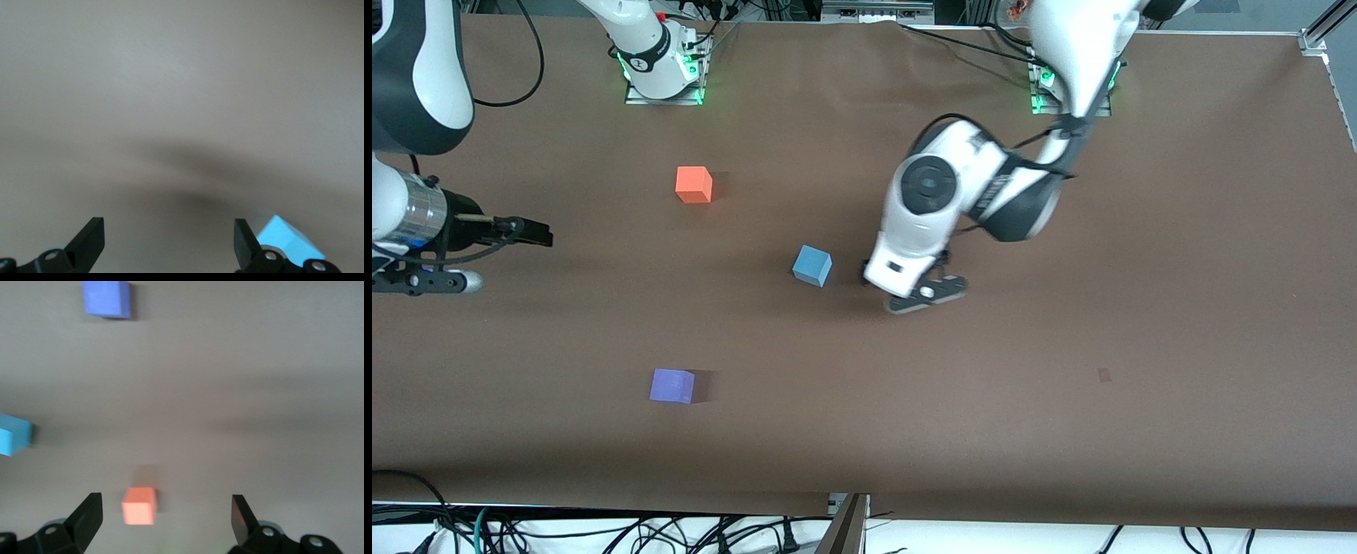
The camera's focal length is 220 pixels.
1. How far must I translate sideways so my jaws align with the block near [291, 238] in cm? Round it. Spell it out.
right: eighteen centimetres
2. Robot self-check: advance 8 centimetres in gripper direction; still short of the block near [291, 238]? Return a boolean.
true
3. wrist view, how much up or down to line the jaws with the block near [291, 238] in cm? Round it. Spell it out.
down: eleven centimetres
